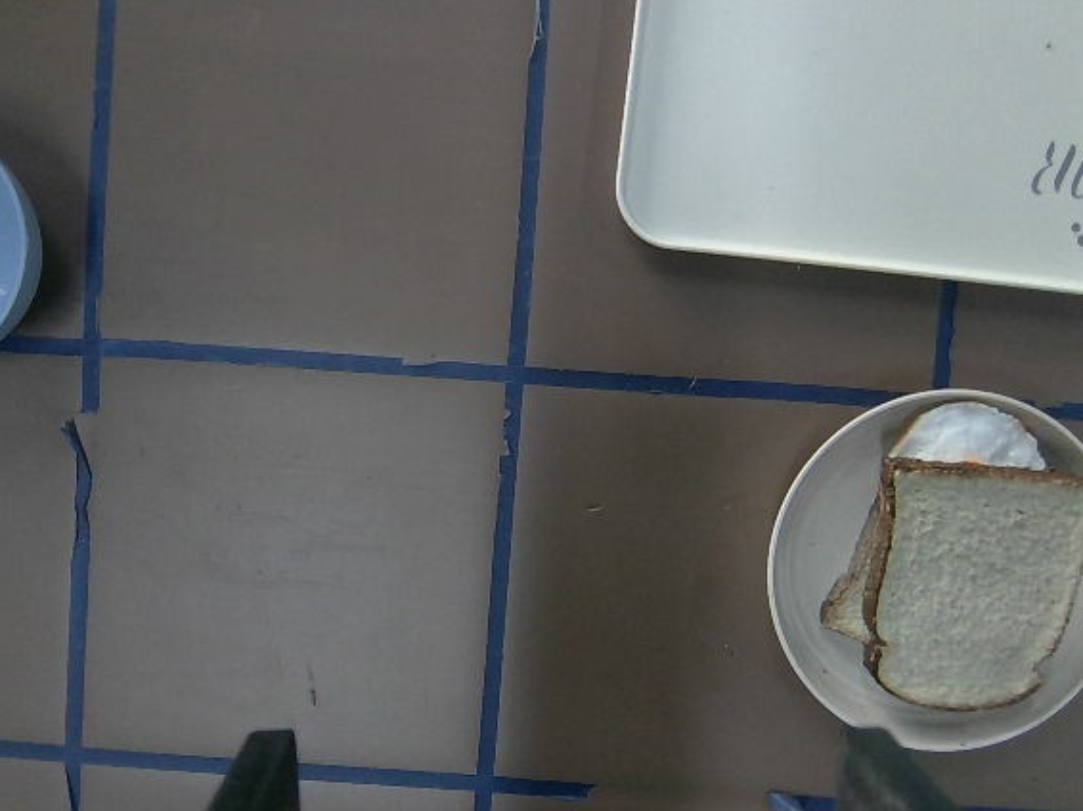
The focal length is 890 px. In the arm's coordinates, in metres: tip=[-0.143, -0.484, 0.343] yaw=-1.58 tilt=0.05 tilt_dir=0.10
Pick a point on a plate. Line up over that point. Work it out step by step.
Plate: pixel (802, 546)
Where the gripper would land: (517, 502)
Offset right in the picture ≈ 0.161 m
Offset up in the picture ≈ -0.027 m
Picture right, in the arm's axes = (cos(yaw), sin(yaw)) = (cos(-1.58), sin(-1.58)) = (-0.009, -1.000)
Picture up, in the arm's axes = (-sin(yaw), cos(yaw)) = (1.000, -0.009)
Move = offset right * picture right + offset up * picture up = 0.161 * (-0.009, -1.000) + (-0.027) * (1.000, -0.009) = (-0.028, -0.161) m
New position = tip + move = (-0.143, -0.484) + (-0.028, -0.161) = (-0.171, -0.645) m
Length of the move = sqrt((-0.028)^2 + (-0.161)^2) = 0.163 m
Lined up before the move (within 0.02 m)? 0.163 >= 0.02, so no
